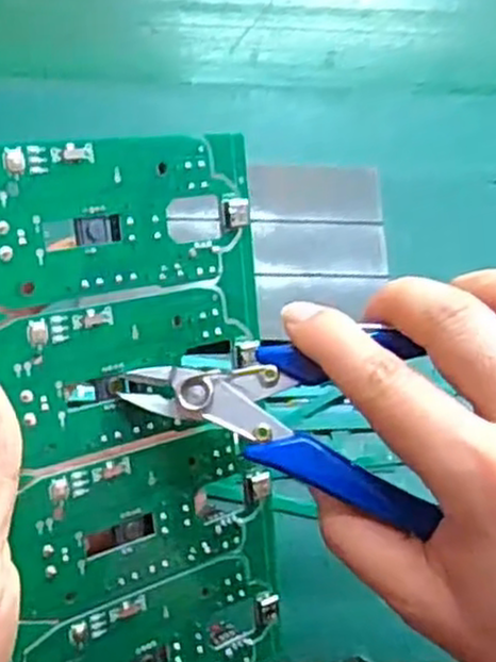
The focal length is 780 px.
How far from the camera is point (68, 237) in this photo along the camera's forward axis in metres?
0.234

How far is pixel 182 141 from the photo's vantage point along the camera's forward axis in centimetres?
25.1

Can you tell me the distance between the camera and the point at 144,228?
243 mm

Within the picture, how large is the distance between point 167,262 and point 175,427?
5.4 cm

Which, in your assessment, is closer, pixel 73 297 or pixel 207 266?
pixel 73 297

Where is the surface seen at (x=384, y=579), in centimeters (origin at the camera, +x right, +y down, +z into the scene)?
(3.9, 7.2, 22.7)

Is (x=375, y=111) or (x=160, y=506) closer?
(x=160, y=506)

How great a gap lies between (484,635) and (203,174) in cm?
15.9

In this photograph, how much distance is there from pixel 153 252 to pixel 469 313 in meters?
0.097

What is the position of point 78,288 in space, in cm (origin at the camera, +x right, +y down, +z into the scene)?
(-5.1, -1.2, 23.1)

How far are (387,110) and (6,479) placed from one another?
12.31 inches

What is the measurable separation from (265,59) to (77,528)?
0.310m

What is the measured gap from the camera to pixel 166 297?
25.1 centimetres

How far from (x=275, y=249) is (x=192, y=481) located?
0.156m

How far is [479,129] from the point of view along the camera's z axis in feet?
1.440

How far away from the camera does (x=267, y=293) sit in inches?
14.76

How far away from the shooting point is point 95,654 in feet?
0.807

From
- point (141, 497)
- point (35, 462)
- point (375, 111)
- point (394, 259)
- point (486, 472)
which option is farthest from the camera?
point (375, 111)

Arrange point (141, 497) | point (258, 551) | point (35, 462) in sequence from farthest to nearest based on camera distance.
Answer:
point (258, 551), point (141, 497), point (35, 462)

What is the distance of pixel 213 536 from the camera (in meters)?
0.271

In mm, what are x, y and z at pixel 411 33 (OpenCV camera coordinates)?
(96, -175, 478)

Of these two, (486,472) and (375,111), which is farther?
(375,111)

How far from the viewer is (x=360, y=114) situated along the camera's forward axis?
16.93 inches
